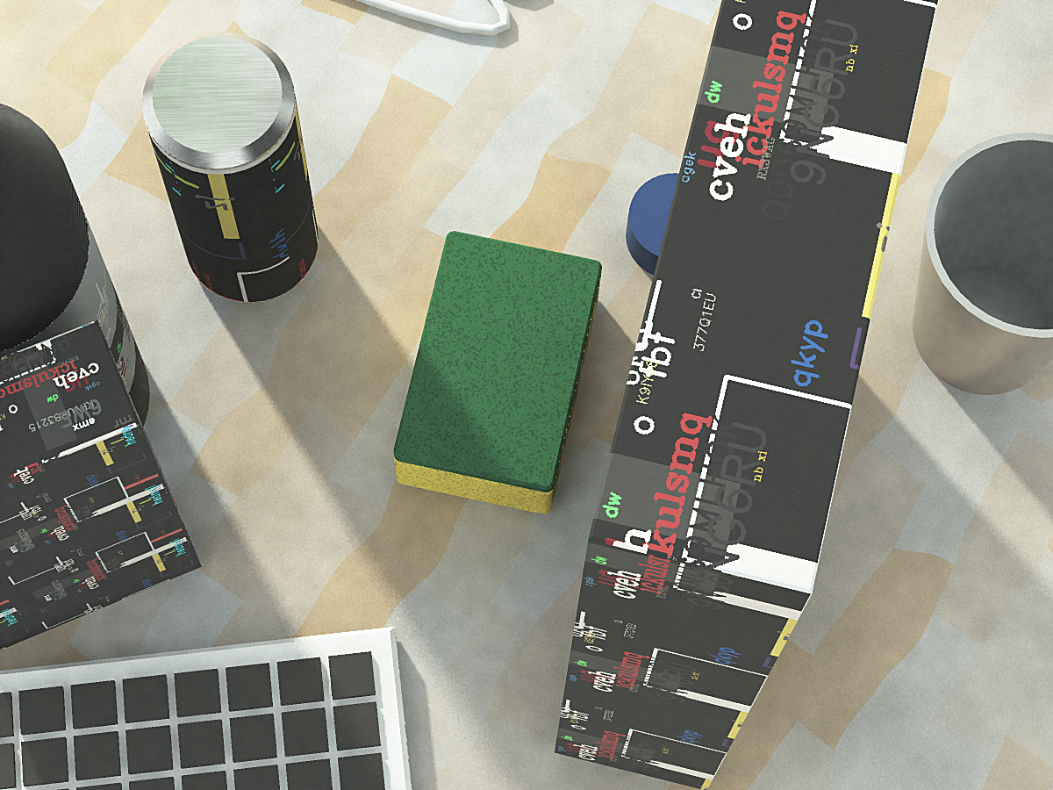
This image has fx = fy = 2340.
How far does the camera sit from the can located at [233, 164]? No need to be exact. 80 centimeters
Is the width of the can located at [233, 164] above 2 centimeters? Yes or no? Yes
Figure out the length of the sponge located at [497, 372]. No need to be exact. 10 centimeters
